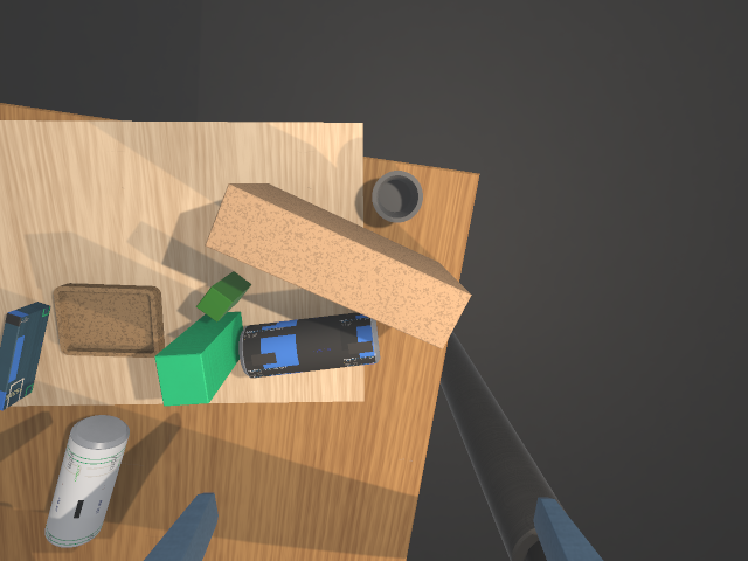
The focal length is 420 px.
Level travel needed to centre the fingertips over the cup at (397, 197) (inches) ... 2.8 inches
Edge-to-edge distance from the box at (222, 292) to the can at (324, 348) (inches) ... 0.9 inches
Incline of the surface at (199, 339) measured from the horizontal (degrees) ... 90 degrees
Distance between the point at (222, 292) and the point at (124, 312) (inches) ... 5.5 inches
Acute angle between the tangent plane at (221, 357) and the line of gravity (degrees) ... 0 degrees
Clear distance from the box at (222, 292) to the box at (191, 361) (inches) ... 0.4 inches
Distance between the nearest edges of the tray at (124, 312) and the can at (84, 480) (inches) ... 2.7 inches
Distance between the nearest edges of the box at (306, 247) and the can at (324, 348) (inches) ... 0.9 inches
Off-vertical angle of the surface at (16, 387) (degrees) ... 0 degrees
